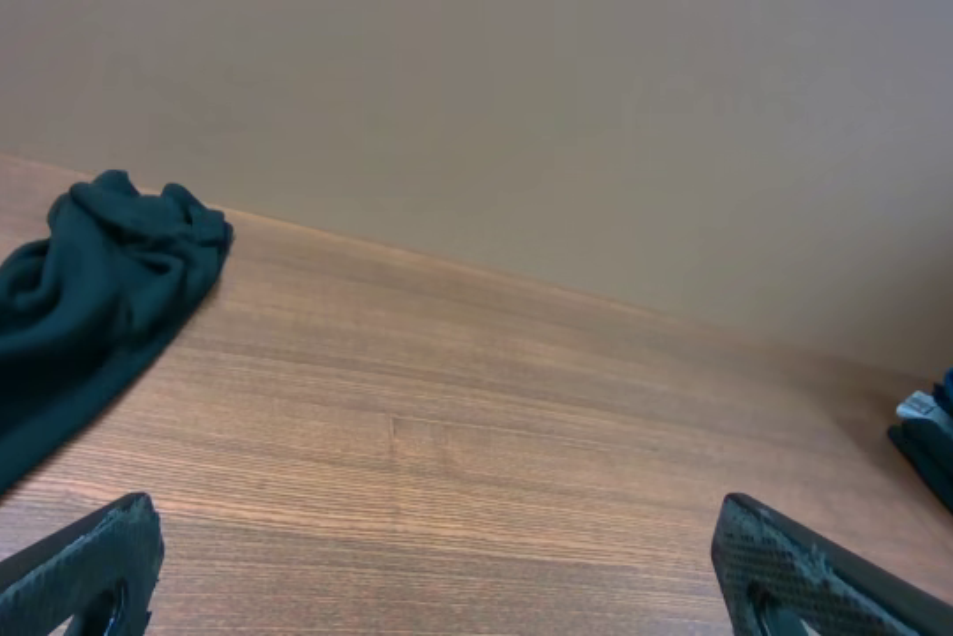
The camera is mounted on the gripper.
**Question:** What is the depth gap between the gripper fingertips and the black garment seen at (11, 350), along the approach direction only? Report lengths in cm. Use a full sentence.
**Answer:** Along where the gripper points, the separation between its tips and the black garment seen at (11, 350) is 16.9 centimeters.

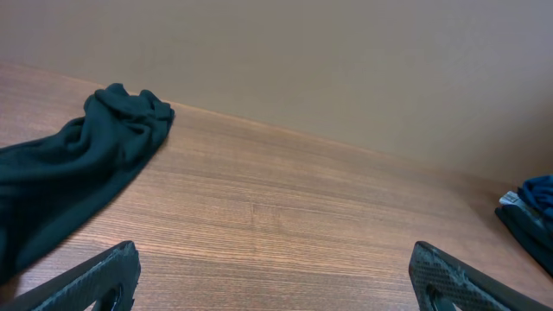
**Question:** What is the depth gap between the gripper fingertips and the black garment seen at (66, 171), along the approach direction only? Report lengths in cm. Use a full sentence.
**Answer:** Along where the gripper points, the separation between its tips and the black garment seen at (66, 171) is 16.9 centimeters.

